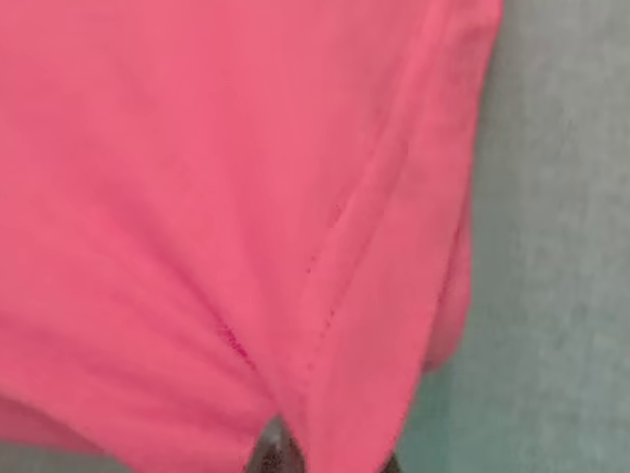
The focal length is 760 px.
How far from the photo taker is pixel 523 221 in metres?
0.187

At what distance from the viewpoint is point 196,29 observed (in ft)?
0.644

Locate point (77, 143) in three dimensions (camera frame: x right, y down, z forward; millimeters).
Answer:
(-53, -20, 174)

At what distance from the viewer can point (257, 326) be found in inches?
5.30

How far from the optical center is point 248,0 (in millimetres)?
203

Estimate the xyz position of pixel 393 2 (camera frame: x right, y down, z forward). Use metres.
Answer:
(0.020, -0.058, 0.205)

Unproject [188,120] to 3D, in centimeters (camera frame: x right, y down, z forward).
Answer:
(-2.8, -2.5, 17.7)

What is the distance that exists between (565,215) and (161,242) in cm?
9.9

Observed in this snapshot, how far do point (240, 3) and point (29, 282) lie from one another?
9.2cm

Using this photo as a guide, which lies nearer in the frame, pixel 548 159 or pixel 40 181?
pixel 40 181

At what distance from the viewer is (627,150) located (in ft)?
0.657

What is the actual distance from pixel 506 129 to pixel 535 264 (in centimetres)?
4.0

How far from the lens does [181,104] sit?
0.180m

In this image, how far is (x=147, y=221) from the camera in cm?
15.8

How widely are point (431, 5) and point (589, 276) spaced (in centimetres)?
8.0

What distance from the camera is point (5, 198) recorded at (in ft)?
0.544

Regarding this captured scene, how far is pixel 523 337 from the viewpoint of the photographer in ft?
0.560

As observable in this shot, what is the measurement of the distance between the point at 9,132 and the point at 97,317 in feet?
0.186

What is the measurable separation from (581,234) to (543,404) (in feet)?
0.151
